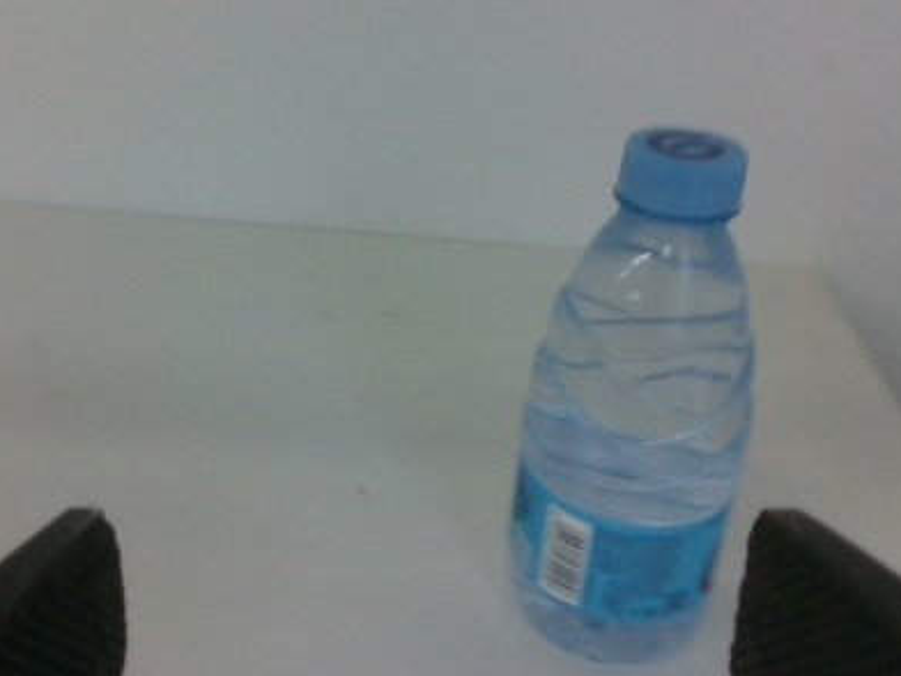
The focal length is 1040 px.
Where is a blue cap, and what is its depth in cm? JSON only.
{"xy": [681, 182], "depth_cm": 25.6}
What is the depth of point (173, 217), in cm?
59.8
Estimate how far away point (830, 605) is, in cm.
9.6
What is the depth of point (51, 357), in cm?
46.7
